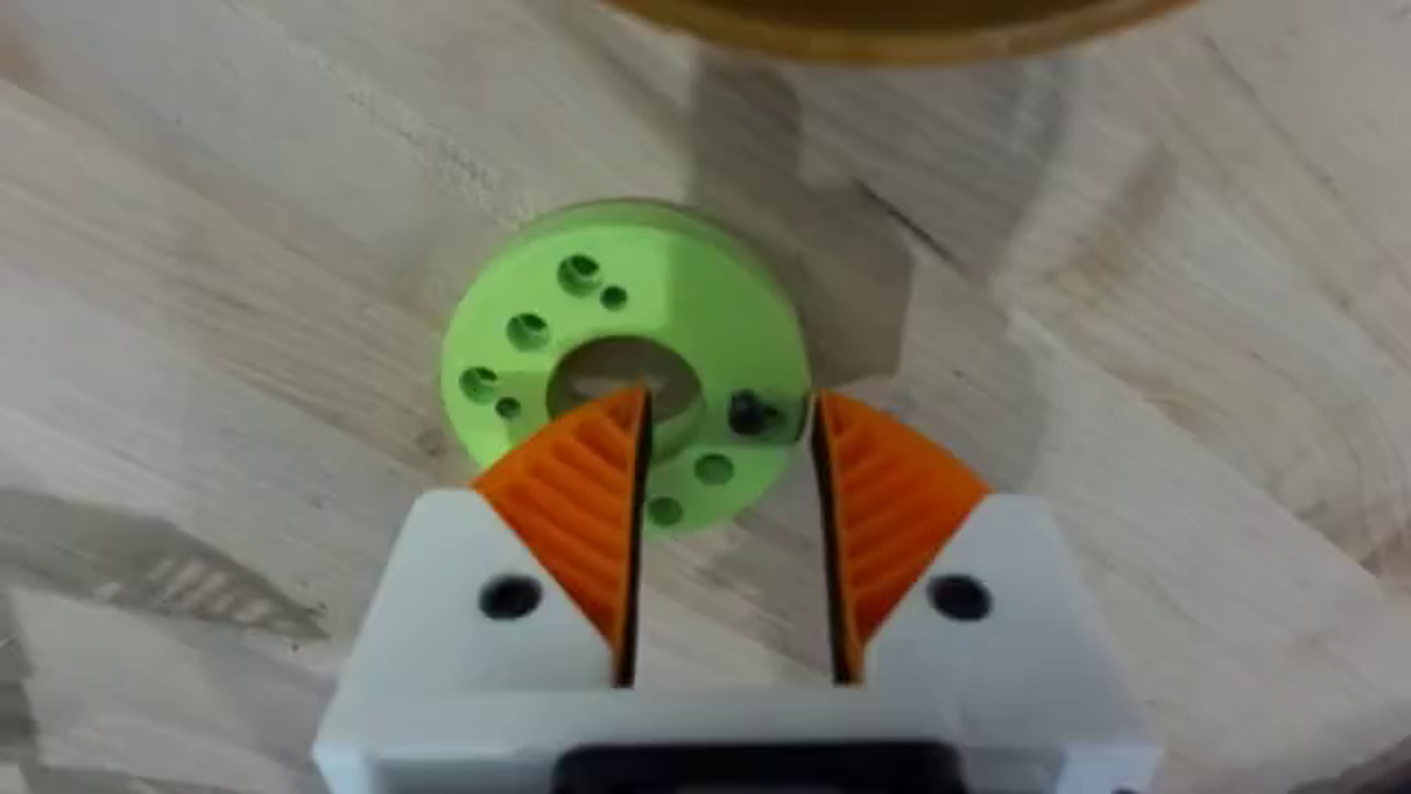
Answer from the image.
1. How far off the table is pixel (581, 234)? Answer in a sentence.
Measured up from the table, pixel (581, 234) is at 0.7 inches.
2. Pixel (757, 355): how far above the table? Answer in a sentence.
Measured up from the table, pixel (757, 355) is at 0.7 inches.
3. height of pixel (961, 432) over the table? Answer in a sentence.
Relative to the table, the height of pixel (961, 432) is 0.0 inches.
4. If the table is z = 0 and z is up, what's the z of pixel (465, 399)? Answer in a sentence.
Measured up from the table, pixel (465, 399) is at 0.8 inches.
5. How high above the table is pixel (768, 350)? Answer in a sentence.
Measured up from the table, pixel (768, 350) is at 0.7 inches.
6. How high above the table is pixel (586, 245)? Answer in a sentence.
Measured up from the table, pixel (586, 245) is at 0.7 inches.
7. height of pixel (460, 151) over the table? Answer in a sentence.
Relative to the table, the height of pixel (460, 151) is 0.0 inches.
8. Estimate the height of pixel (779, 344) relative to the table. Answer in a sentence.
Measured up from the table, pixel (779, 344) is at 0.7 inches.
